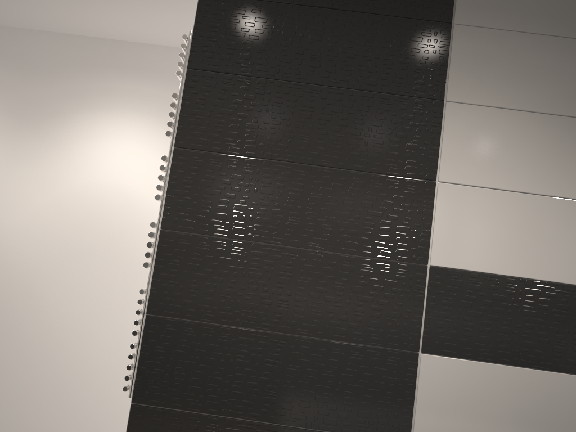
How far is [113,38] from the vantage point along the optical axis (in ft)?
9.79

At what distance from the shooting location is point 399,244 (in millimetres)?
1638

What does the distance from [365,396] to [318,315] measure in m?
0.29

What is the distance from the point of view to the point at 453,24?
1736 millimetres

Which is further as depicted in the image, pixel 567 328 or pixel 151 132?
pixel 151 132

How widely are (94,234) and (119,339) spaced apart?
61cm

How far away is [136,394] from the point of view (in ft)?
5.21

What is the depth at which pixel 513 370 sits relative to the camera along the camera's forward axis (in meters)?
1.58

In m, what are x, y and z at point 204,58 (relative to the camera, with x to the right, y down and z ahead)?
(-0.29, -0.49, 1.73)

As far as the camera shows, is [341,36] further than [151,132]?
No

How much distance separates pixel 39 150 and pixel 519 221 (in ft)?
8.48

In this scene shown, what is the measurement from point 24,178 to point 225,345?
6.39ft

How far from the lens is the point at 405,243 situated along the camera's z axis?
1637mm

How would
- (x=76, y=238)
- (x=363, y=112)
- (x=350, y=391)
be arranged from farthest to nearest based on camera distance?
1. (x=76, y=238)
2. (x=363, y=112)
3. (x=350, y=391)

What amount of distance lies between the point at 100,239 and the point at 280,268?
160 cm

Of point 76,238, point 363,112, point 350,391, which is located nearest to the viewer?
point 350,391

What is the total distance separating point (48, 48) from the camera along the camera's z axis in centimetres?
300

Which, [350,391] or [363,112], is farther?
[363,112]

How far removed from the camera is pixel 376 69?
1.71m

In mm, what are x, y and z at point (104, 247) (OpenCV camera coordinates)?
(-1047, 271, 2842)

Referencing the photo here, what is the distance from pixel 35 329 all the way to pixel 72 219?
64 cm

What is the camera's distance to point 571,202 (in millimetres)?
1648

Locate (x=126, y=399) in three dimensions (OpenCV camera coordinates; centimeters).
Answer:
(-88, 110, 274)
